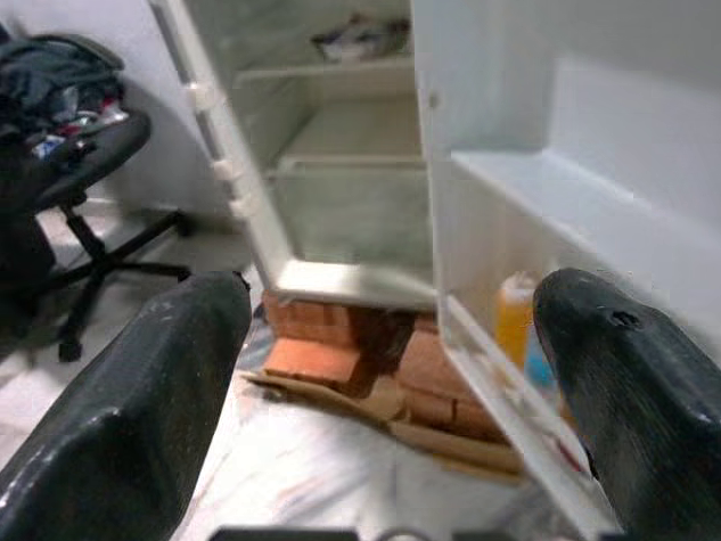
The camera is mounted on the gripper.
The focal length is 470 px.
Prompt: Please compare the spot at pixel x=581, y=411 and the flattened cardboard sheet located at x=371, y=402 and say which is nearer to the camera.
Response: spot at pixel x=581, y=411

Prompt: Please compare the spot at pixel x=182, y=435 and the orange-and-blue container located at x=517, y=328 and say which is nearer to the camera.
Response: spot at pixel x=182, y=435

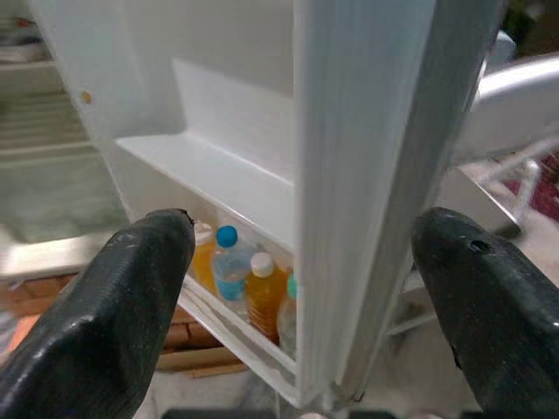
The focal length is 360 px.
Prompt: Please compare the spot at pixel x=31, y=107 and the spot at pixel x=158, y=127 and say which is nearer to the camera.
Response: spot at pixel x=158, y=127

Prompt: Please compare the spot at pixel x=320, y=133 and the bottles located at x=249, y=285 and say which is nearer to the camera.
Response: spot at pixel x=320, y=133

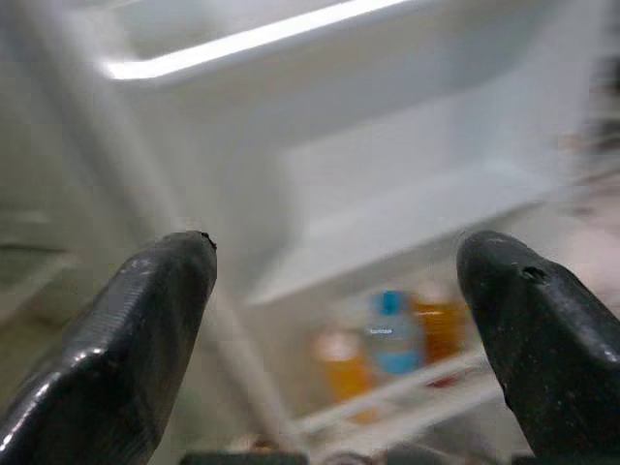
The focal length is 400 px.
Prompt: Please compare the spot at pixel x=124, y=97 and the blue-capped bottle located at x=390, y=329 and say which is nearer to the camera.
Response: spot at pixel x=124, y=97

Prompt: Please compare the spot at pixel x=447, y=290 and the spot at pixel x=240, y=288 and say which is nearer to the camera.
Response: spot at pixel x=240, y=288

